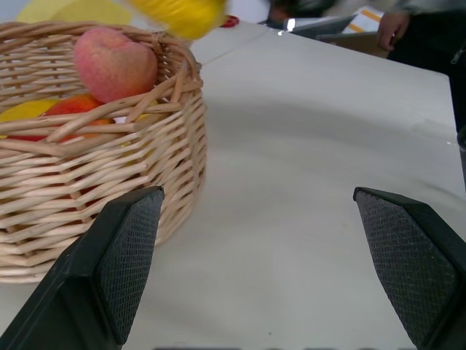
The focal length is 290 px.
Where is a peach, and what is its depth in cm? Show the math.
Location: (115, 65)
Opposite edges: (77, 71), (152, 51)
Size in pixels = sqrt((152 - 77)^2 + (71 - 51)^2) = 78 px
Actual size: about 6.0 cm
Distance = focal length * actual size / size in pixels = 290 * 6.0 / 78 = 22.3 cm
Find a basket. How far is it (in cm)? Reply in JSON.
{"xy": [57, 185], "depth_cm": 13.9}
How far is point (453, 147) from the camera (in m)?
0.364
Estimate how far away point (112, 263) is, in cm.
6.4
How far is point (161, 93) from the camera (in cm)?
15.8
